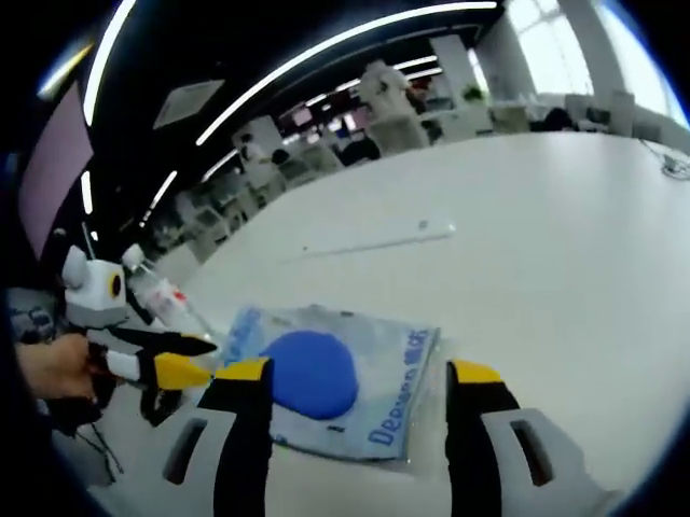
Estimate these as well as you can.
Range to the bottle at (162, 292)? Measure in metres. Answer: 0.218 m
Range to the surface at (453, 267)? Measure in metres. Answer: 0.217 m
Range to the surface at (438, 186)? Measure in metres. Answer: 0.394 m
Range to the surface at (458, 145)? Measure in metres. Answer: 0.610 m
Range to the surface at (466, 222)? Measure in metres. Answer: 0.270 m
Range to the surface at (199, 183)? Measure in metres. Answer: 4.129 m
